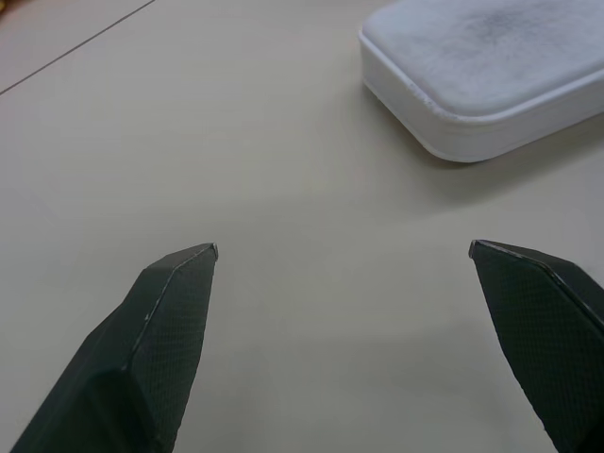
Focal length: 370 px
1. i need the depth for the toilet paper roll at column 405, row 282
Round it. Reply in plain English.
I'd need a view that shows the toilet paper roll, and this one doesn't.
